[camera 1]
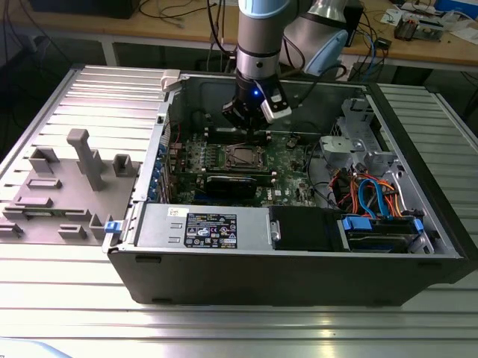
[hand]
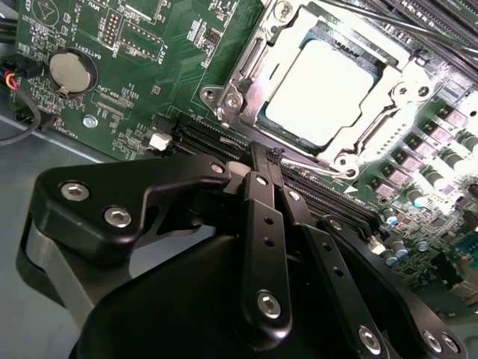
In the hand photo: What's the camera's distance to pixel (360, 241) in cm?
11.3
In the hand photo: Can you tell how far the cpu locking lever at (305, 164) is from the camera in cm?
17.3
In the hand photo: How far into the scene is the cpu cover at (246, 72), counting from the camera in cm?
14.2
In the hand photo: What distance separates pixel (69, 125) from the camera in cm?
16.8
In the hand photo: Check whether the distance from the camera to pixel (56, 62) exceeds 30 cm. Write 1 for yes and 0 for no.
0
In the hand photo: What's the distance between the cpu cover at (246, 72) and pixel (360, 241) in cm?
9.2
